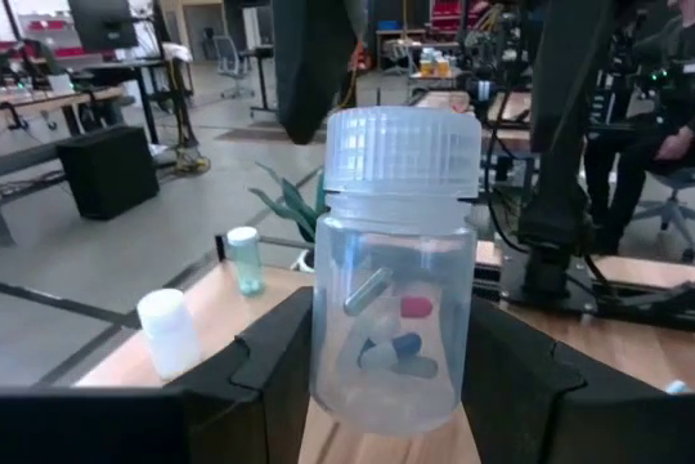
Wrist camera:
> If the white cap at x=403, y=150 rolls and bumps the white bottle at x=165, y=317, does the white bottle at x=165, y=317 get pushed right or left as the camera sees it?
Left
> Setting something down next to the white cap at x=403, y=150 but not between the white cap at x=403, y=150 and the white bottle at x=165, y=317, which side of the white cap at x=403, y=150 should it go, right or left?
Right
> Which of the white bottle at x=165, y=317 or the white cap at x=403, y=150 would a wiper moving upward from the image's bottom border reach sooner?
The white bottle
